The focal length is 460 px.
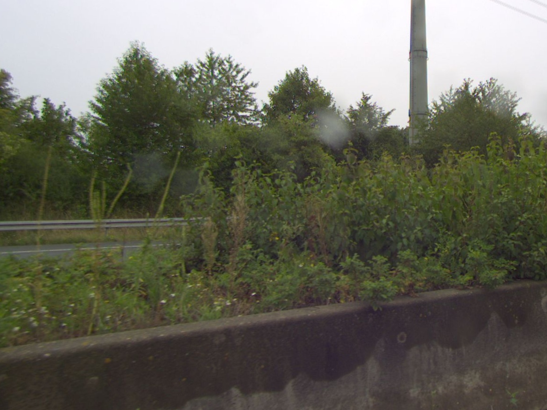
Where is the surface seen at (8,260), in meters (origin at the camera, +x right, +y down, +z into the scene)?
(-5.92, 1.18, 11.71)

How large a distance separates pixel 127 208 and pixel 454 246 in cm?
2075

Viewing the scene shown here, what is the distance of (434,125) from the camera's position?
119 feet

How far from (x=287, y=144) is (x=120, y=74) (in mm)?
8486

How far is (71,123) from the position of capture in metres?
26.8

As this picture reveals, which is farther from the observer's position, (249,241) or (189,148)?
(189,148)

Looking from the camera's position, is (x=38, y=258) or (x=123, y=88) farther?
(x=123, y=88)

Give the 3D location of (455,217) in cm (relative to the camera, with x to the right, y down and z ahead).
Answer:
(162, 12, 394)

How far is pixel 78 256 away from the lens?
39.9ft

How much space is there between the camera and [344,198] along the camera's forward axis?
11.7 ft

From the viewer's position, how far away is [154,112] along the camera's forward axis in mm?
23501

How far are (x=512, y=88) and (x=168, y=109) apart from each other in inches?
914

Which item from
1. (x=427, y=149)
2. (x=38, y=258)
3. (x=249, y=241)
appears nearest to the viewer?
(x=249, y=241)

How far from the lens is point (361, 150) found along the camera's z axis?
35250 millimetres

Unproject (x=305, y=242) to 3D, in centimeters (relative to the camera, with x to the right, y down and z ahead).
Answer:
(28, 31, 398)

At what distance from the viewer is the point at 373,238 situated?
340cm

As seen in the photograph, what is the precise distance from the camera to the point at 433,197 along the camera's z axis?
364 cm

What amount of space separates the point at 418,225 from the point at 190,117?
76.7ft

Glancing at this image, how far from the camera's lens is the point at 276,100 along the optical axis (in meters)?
35.2

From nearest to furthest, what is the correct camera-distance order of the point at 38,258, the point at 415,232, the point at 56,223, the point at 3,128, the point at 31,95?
the point at 415,232 < the point at 38,258 < the point at 56,223 < the point at 3,128 < the point at 31,95

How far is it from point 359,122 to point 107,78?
1922 cm

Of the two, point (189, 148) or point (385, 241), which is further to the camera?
point (189, 148)

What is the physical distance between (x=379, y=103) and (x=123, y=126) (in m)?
19.4
